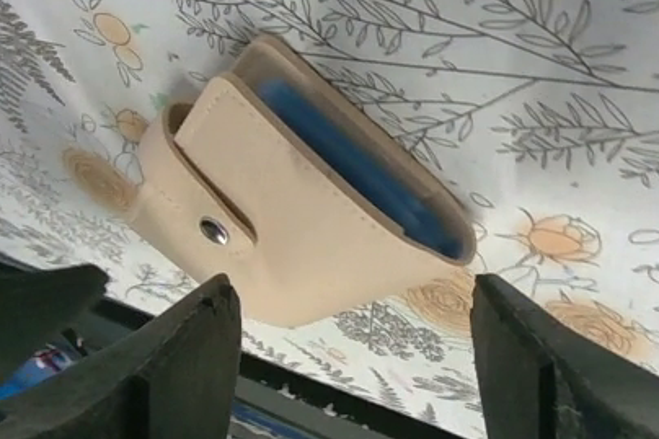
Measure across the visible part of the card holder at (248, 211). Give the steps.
Actual size ~ 8.2 cm
Edge pixels: (172, 103), (388, 295)
Size in the image = sqrt((388 - 172)**2 + (295 - 103)**2) = 289 px
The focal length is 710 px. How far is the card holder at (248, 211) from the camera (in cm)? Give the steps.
Distance = focal length * actual size / size in the image = 710 * 8.2 / 289 = 20.1 cm
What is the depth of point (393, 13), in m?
0.146
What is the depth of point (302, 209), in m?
0.181
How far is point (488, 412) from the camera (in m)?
0.132
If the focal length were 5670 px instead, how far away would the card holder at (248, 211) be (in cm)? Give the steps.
Distance = focal length * actual size / size in the image = 5670 * 8.2 / 289 = 160.9 cm
